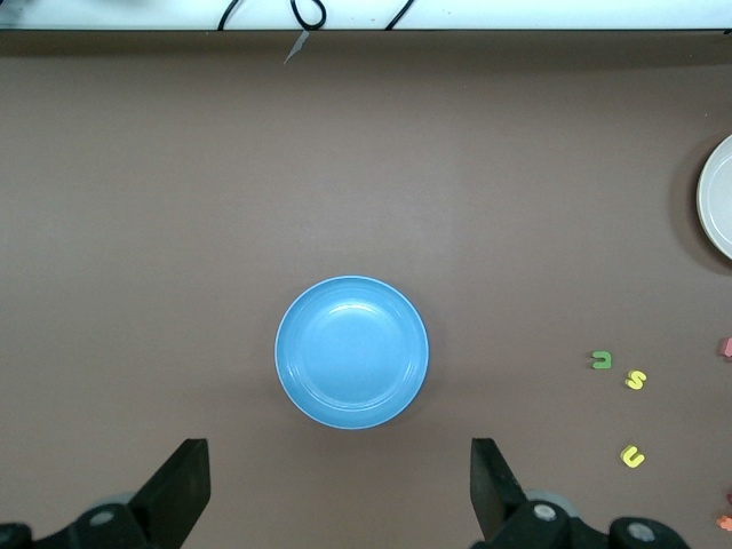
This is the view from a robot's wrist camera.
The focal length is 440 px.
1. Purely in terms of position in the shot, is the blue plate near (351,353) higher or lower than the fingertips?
Higher
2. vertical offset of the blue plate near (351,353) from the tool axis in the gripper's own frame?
Down: 7.3 cm
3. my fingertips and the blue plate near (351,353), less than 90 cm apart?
Yes
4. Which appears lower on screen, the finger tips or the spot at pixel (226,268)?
The finger tips
